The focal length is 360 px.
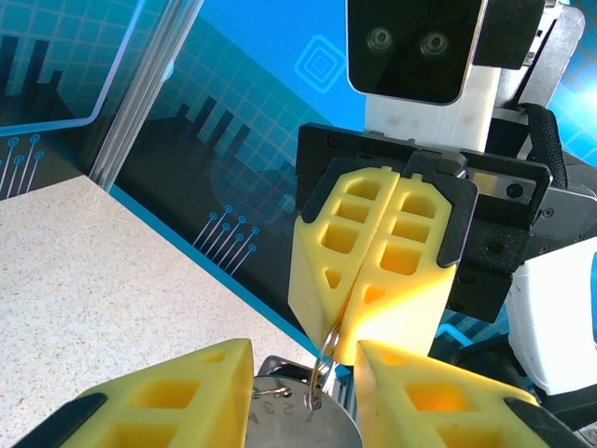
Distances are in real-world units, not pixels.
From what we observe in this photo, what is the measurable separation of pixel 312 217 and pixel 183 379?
0.205ft

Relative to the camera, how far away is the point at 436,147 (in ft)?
0.497

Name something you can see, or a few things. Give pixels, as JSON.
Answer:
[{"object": "key", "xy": [298, 415]}, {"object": "keyring", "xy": [326, 359]}]

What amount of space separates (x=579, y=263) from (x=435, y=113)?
0.641ft

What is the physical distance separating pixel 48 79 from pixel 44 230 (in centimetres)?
25.0

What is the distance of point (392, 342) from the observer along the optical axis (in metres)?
0.099

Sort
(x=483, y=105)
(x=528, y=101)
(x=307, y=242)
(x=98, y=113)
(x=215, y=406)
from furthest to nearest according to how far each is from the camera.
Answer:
(x=98, y=113) > (x=528, y=101) > (x=483, y=105) > (x=307, y=242) > (x=215, y=406)

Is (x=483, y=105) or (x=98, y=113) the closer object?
(x=483, y=105)

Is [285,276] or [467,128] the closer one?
[467,128]

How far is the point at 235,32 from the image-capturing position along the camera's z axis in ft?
2.104

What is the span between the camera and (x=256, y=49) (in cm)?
64.4

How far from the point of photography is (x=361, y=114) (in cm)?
64.0

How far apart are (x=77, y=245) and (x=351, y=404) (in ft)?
2.062

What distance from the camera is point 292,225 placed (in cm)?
75.5

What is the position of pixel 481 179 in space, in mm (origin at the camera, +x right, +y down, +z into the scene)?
(72, -17, 143)

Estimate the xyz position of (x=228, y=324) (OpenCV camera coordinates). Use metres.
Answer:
(-0.139, 0.199, 0.717)

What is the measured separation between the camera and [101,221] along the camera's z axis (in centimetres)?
70.9

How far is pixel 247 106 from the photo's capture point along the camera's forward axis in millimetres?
687
